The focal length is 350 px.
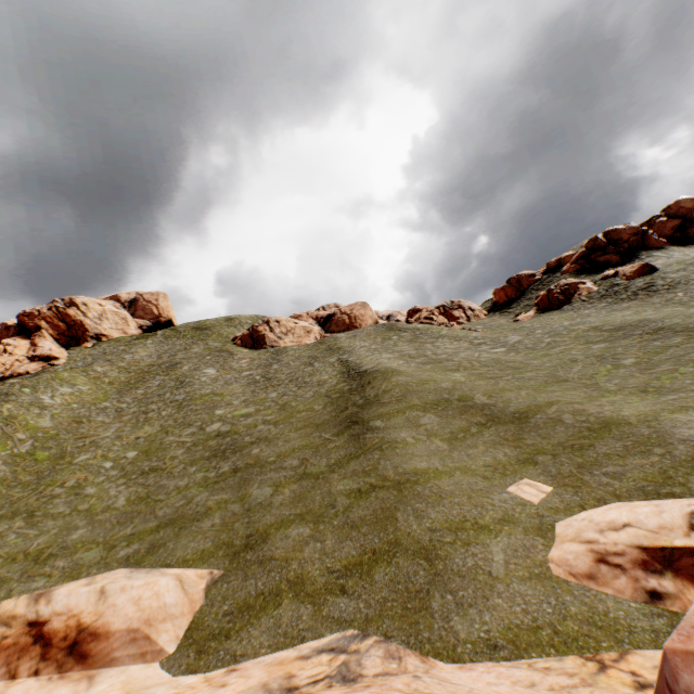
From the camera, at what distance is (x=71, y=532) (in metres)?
16.3

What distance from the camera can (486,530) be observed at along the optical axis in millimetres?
9367

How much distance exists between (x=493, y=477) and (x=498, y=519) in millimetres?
2446

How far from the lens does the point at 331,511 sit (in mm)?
12234

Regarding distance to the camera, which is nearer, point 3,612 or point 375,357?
point 3,612

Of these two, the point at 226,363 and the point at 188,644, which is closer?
the point at 188,644

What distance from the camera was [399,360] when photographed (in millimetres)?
30312

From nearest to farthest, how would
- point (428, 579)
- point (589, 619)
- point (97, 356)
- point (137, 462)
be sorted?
point (589, 619) < point (428, 579) < point (137, 462) < point (97, 356)

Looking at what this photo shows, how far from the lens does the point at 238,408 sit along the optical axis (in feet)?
97.8

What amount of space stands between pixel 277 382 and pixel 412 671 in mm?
30802

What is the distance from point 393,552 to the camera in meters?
9.40

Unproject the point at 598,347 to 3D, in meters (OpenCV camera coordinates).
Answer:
(17.36, 0.04, 24.00)

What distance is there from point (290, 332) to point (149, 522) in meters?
43.9

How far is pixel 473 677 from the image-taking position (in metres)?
5.74

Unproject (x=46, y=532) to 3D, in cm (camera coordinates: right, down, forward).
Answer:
(-1444, 893, 1666)

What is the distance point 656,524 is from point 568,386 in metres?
11.4

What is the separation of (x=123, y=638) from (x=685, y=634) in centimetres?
1105

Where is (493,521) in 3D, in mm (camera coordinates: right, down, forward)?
(4109, 4867, 9703)

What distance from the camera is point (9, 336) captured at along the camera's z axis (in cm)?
6206

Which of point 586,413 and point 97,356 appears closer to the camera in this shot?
point 586,413

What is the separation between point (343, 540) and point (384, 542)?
139cm

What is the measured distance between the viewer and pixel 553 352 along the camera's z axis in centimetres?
2584

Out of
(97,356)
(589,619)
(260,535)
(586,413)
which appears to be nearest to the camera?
(589,619)
